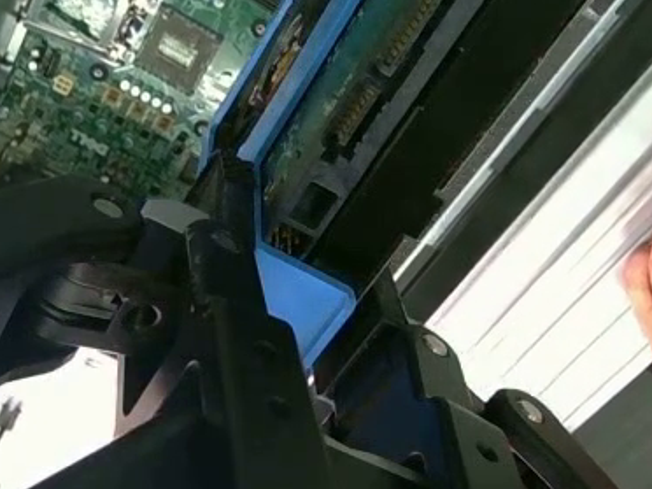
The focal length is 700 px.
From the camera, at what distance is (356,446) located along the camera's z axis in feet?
0.389

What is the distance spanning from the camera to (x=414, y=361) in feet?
0.378

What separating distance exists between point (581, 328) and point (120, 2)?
1.392ft

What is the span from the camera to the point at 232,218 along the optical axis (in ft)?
0.401

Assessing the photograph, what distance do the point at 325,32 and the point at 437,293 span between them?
0.430 meters

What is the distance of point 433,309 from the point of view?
1.837 ft

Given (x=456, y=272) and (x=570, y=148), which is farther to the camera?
(x=456, y=272)

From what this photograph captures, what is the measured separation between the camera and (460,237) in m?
0.530

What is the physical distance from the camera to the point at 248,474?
0.068 m

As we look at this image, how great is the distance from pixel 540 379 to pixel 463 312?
10.0cm

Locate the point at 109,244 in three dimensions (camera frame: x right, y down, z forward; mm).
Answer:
(-32, 0, 102)

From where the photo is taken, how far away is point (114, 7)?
1.341 ft

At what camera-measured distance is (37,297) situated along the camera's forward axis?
0.319 ft

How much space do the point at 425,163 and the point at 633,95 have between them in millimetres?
415

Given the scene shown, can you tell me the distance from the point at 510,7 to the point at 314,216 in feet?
0.152

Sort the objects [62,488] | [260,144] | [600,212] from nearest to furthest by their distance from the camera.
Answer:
[62,488] < [260,144] < [600,212]

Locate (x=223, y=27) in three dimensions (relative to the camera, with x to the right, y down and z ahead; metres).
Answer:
(-0.063, -0.132, 0.423)

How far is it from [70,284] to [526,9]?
0.081m

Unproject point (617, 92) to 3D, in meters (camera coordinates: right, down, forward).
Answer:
(0.191, -0.100, 0.483)

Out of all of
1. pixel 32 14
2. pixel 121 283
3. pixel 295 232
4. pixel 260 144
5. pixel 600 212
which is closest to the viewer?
pixel 121 283

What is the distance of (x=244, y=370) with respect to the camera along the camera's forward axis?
0.082 m

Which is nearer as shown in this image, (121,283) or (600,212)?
(121,283)

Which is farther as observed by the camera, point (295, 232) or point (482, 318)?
point (482, 318)
